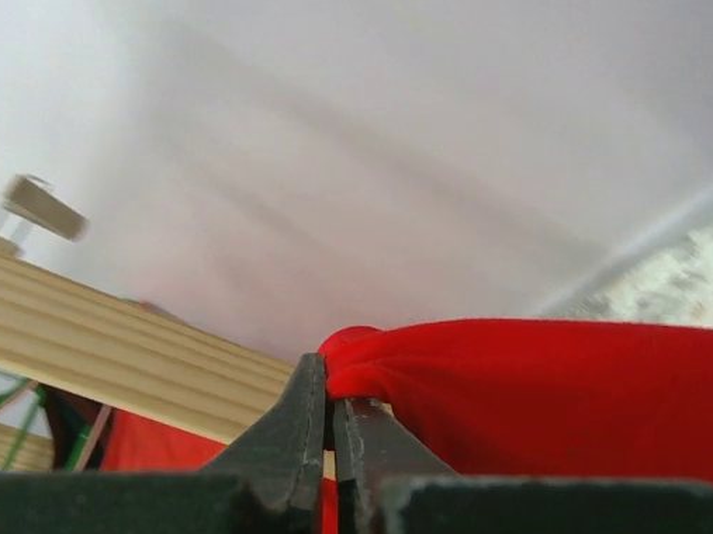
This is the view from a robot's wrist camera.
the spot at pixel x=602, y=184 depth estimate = 522 mm
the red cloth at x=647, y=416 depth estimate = 170 mm
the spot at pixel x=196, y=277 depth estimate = 665 mm
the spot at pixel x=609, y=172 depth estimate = 512 mm
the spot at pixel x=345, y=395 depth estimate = 114 mm
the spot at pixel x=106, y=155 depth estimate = 548 mm
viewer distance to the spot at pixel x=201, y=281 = 669 mm
